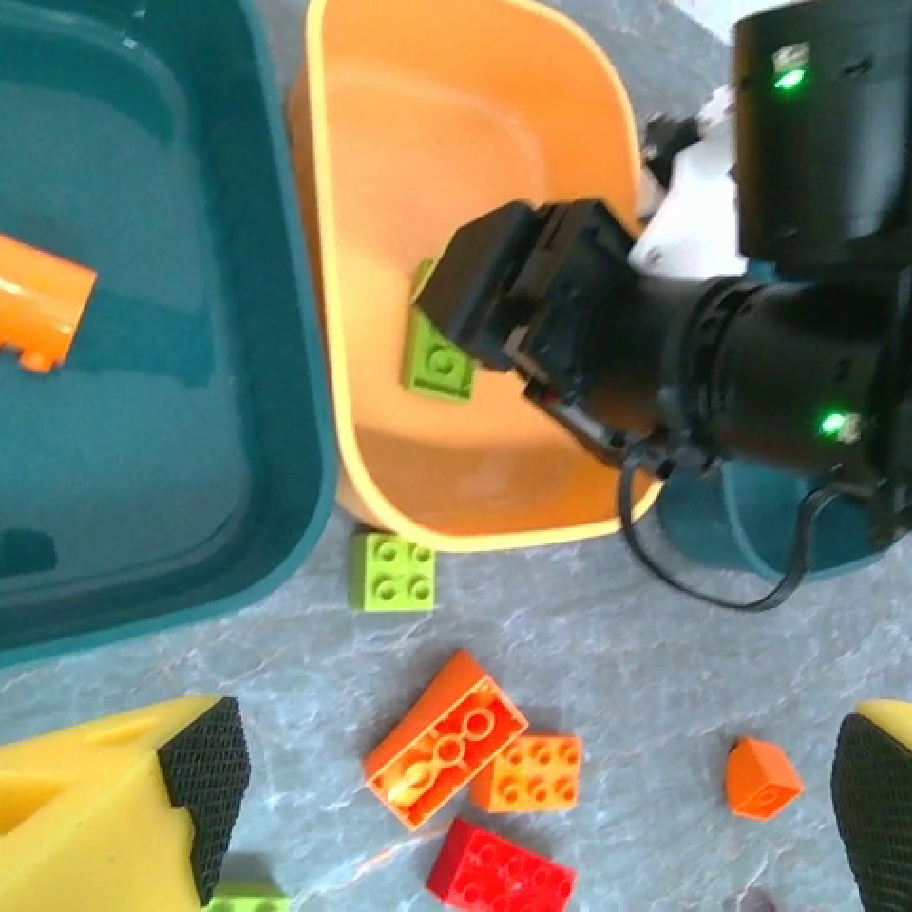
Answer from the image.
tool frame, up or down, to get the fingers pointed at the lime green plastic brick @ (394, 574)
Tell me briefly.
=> Shift down.
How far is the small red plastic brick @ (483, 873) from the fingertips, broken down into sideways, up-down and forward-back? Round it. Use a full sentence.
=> I can touch the small red plastic brick @ (483, 873) with my fingertips by moving 2 cm to the left, 23 cm down and 14 cm forward.
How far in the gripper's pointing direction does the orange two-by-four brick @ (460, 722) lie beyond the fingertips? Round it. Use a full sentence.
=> The approach depth from the fingertips to the orange two-by-four brick @ (460, 722) is about 16 cm.
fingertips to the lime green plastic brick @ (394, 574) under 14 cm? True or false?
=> False.
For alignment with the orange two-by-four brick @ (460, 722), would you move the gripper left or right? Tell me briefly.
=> The orange two-by-four brick @ (460, 722) lies to the gripper's left.
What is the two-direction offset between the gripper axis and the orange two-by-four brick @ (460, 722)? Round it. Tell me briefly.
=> Shift 3 cm to the left and 17 cm down.
